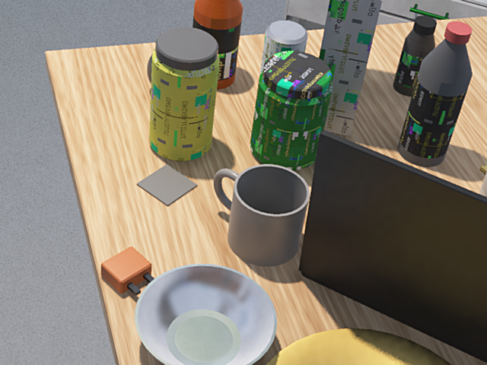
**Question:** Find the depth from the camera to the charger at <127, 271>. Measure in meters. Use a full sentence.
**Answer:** Seen from the camera, the charger at <127, 271> lies at a depth of 0.926 meters.

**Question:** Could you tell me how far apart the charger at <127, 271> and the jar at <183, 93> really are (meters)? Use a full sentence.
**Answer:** The actual distance between the charger at <127, 271> and the jar at <183, 93> is close to 0.223 meters.

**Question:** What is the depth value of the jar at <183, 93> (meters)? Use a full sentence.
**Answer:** The distance from the camera to the jar at <183, 93> is 1.019 meters.

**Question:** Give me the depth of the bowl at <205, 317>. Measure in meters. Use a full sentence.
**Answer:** Measured from the camera, the bowl at <205, 317> is 0.911 meters away.

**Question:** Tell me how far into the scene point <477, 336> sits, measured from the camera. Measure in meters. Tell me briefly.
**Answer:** The range from the camera to point <477, 336> is 0.887 meters.

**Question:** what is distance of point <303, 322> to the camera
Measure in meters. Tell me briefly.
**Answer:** The depth of point <303, 322> is 0.925 meters.

